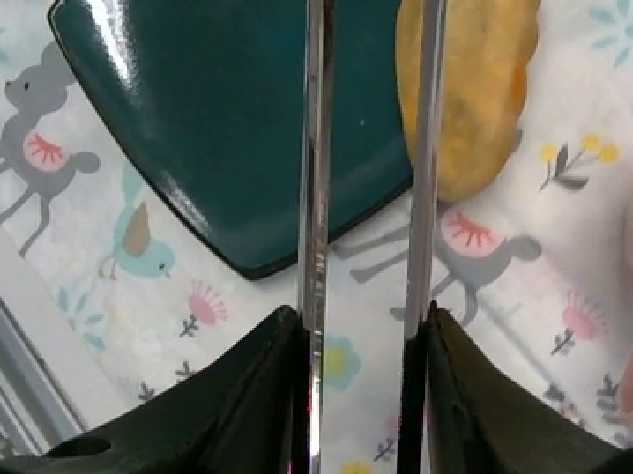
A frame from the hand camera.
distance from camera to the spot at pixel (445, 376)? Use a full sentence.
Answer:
The depth at the spot at pixel (445, 376) is 103 millimeters.
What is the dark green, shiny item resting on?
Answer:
It is resting on a white cloth printed with animals and flowers.
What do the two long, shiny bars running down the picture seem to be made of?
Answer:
They seem to be made of metal.
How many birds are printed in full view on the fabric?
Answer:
One
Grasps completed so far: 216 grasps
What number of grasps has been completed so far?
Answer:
So far, 216 grasps have been completed.
